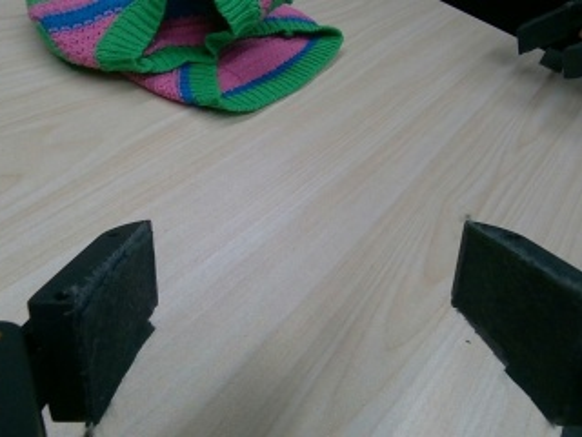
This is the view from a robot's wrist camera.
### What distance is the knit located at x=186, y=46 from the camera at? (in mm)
about 250 mm

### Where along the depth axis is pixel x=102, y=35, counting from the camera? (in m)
about 0.216 m

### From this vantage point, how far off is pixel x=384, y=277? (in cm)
about 18.3 cm

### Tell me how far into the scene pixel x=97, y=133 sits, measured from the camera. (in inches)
about 7.8 in

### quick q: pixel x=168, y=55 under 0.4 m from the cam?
yes

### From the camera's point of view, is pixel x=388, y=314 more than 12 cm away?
yes

